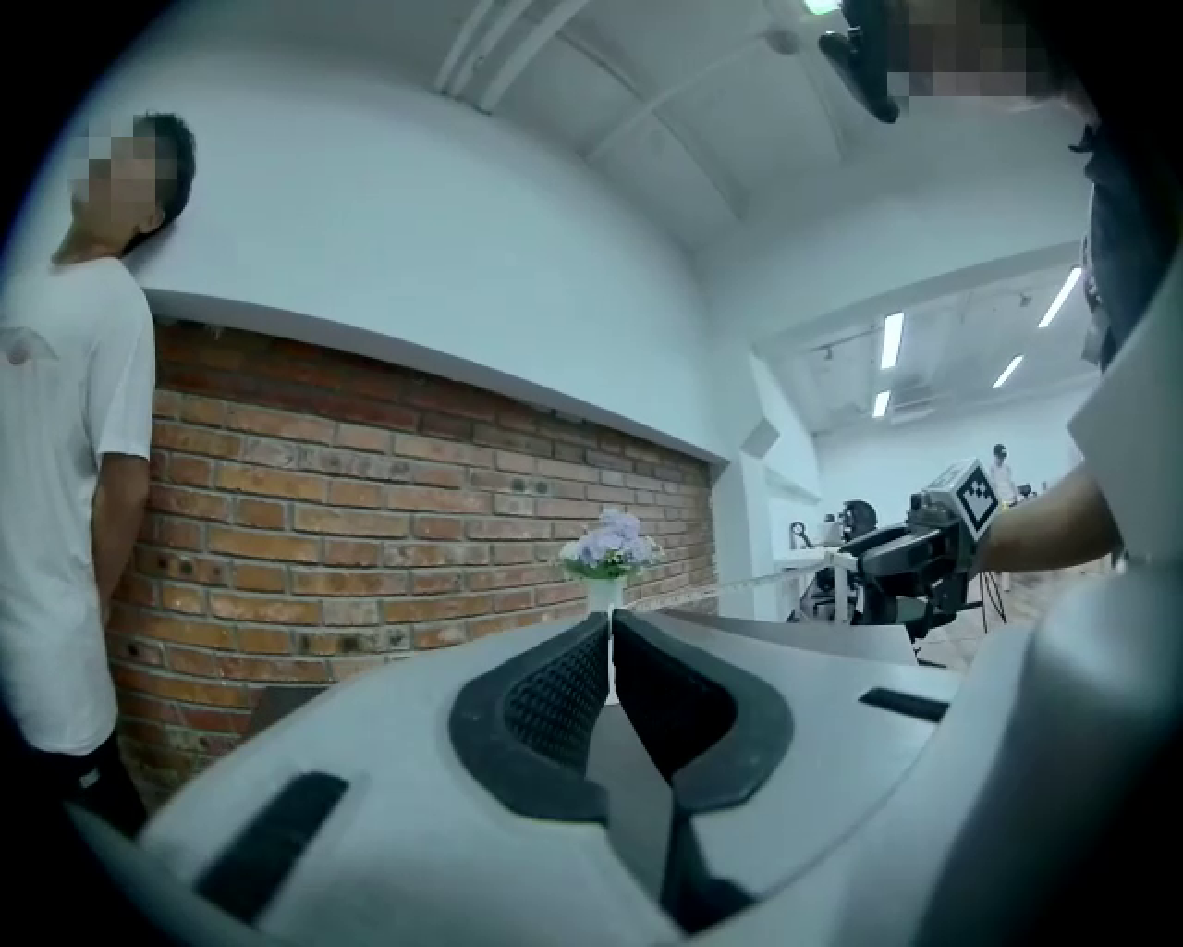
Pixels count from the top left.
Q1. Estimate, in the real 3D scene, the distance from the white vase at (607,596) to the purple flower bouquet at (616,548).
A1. Straight line: 12.9 cm.

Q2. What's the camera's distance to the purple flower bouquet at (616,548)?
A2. Its depth is about 40.3 cm.

